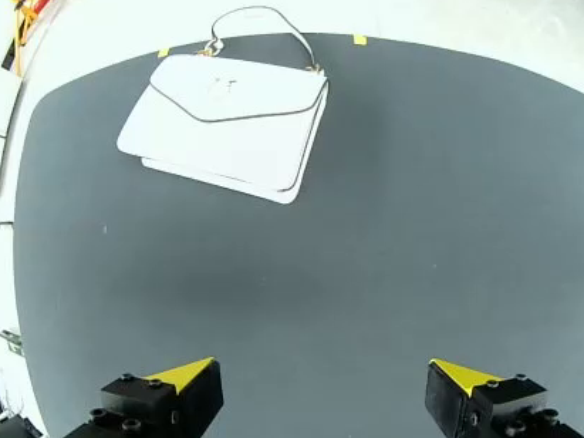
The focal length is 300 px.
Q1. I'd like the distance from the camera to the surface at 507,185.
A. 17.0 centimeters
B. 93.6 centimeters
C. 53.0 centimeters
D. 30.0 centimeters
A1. D

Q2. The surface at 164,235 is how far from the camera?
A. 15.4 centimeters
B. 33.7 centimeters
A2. B

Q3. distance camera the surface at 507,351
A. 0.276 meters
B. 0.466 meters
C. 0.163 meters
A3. A

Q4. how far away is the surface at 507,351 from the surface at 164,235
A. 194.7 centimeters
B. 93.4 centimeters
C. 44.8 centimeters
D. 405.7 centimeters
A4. C

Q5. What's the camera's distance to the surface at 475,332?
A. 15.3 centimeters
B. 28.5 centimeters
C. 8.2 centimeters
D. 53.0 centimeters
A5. B

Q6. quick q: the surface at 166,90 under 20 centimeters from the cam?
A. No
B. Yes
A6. A

